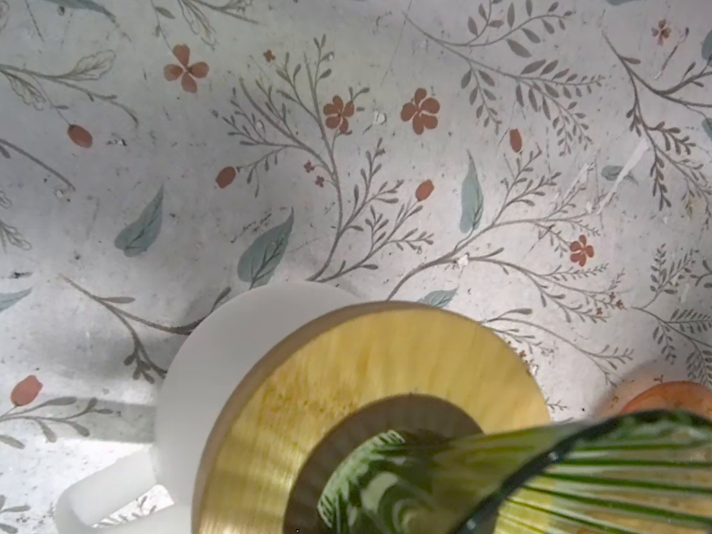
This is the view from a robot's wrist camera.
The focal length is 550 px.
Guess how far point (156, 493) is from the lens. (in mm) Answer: 203
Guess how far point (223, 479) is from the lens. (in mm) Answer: 115
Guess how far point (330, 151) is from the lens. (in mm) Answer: 221
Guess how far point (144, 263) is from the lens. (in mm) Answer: 197
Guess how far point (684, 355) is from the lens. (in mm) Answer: 307
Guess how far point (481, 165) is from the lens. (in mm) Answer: 248
